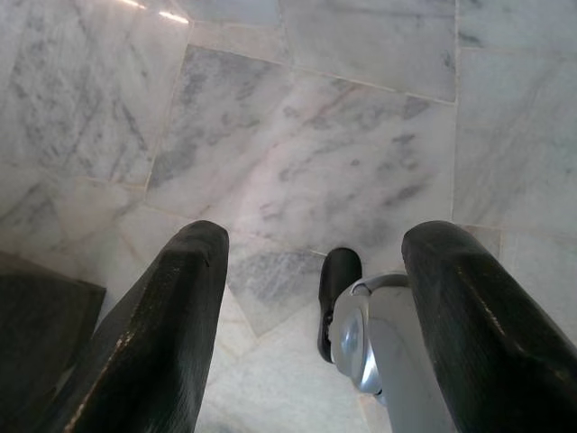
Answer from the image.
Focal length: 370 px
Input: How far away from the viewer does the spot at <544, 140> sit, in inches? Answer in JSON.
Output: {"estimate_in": 25.6}
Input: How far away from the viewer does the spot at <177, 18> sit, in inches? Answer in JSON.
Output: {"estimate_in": 27.1}
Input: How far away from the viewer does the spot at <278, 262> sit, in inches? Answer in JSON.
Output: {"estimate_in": 25.9}
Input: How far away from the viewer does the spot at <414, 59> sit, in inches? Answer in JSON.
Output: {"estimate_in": 26.1}
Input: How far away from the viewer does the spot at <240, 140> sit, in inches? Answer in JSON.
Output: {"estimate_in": 26.4}
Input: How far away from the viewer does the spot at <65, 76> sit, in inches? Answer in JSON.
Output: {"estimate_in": 27.4}
